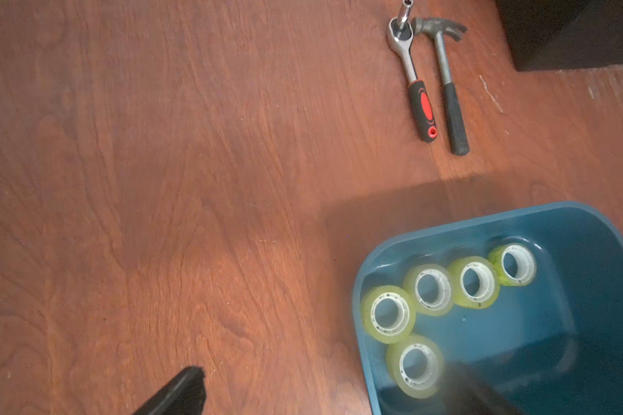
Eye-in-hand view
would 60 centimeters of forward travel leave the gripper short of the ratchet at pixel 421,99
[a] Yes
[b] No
b
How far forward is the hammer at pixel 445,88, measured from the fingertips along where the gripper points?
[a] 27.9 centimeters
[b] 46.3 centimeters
a
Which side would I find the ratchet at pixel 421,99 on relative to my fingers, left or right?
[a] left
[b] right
b
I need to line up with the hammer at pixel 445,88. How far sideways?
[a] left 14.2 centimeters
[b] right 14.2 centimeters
b
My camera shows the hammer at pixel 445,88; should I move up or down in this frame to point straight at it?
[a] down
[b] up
b
